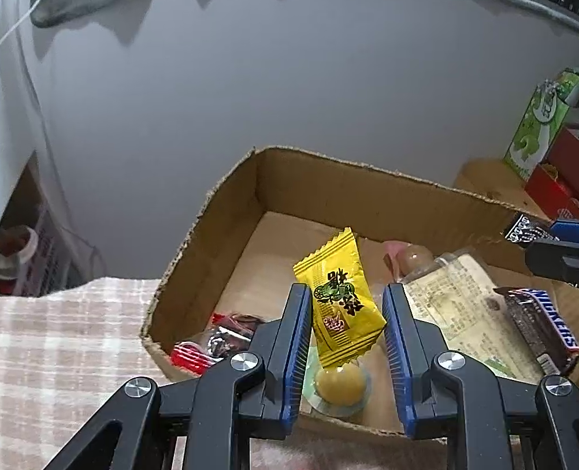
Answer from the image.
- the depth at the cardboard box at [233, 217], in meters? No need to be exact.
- Roughly 0.25 meters.
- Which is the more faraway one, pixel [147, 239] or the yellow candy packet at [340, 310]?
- It's pixel [147, 239].
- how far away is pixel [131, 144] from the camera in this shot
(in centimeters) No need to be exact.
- Its depth is about 60 centimeters.
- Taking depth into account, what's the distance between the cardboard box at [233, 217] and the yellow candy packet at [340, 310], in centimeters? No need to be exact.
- It's about 15 centimeters.
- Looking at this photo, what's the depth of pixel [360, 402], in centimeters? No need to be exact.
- Somewhere near 19 centimeters.
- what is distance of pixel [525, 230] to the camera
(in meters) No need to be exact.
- The depth is 0.15 meters.
